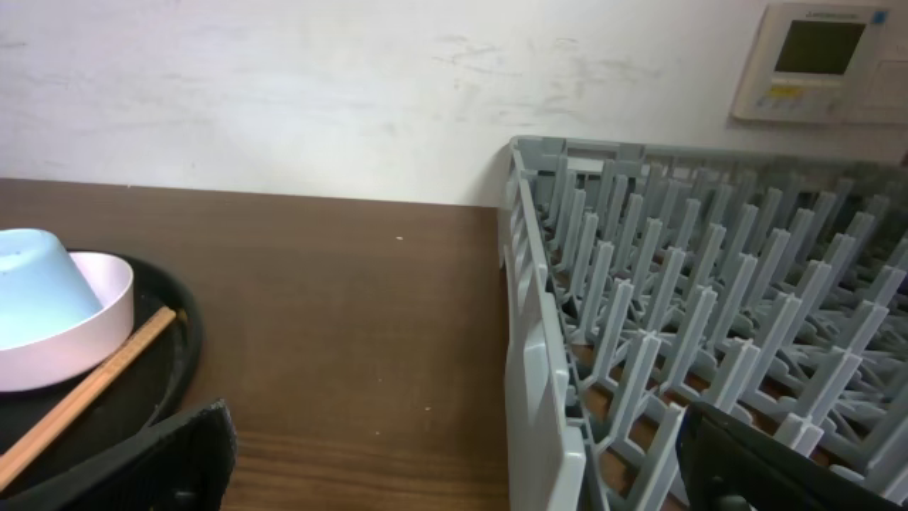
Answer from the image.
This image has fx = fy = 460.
The straight-line distance between the gripper tips and the shallow black tray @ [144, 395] is 0.30 m.
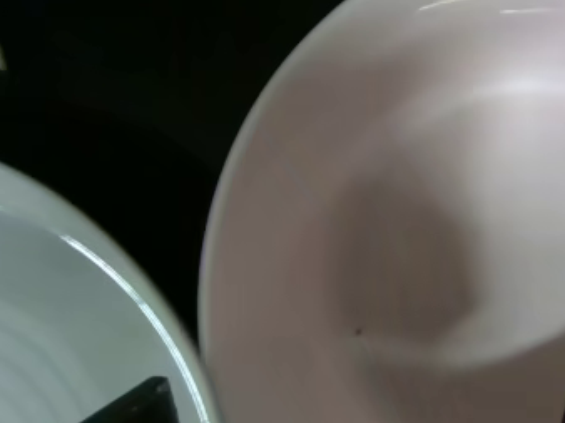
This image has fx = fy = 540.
The straight-line distance between the gripper tips and the pale plate @ [4, 321] is 0.10 m.
